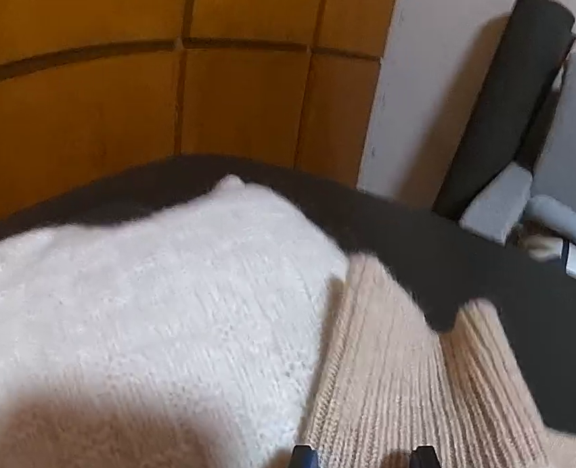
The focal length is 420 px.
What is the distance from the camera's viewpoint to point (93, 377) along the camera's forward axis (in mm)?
115

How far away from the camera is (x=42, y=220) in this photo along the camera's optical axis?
41.2 cm

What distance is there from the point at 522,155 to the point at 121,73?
82.0 cm

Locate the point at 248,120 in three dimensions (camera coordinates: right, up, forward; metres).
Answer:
(-0.084, 0.234, 0.826)

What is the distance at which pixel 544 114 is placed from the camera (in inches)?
31.57

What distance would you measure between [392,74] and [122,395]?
4.188 feet

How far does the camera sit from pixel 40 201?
0.50 metres

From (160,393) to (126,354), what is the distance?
0.02m

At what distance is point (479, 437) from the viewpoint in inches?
4.59

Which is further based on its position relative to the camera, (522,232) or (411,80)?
(411,80)

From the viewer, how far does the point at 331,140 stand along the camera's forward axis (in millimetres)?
1141

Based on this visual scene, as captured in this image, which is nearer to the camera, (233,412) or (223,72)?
(233,412)

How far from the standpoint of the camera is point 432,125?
1180mm

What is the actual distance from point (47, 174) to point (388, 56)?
3.395 ft

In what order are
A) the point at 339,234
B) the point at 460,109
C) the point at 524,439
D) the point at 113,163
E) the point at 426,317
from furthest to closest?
the point at 460,109 > the point at 113,163 > the point at 339,234 > the point at 426,317 > the point at 524,439

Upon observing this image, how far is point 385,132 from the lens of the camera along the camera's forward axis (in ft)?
4.20

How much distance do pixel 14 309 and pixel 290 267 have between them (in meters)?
0.12

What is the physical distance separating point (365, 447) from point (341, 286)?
0.08 metres

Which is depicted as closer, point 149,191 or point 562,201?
point 149,191

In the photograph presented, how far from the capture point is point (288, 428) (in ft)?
0.39

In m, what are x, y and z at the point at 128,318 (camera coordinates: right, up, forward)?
(-0.057, -0.027, 0.138)

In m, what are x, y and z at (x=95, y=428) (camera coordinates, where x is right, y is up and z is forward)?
(-0.059, -0.052, 0.104)

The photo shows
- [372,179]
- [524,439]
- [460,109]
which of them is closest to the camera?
[524,439]
